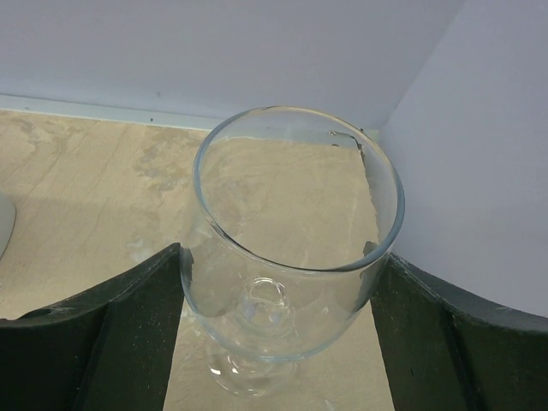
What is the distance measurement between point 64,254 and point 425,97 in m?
0.370

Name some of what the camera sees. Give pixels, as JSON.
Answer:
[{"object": "clear wine glass", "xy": [291, 248]}]

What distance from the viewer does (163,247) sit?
0.293m

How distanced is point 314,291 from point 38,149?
1.073 feet

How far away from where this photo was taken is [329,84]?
0.374 m

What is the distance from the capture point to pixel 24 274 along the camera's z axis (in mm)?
259

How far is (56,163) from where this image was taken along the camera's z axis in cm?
31.3

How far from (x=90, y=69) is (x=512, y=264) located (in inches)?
16.35

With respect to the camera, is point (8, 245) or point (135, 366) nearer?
point (135, 366)

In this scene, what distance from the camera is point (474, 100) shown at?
0.912 ft

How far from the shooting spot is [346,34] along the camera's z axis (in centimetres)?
32.4

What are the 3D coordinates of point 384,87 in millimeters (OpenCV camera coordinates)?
(118, -140, 381)

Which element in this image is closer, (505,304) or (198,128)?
(505,304)

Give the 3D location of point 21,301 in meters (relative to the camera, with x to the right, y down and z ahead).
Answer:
(-0.194, 0.068, 0.250)

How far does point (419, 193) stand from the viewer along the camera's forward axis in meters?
0.345

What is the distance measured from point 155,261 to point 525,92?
262mm

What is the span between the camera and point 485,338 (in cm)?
6.3

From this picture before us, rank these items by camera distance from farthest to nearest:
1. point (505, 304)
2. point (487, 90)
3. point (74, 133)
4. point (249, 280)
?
point (74, 133), point (487, 90), point (505, 304), point (249, 280)
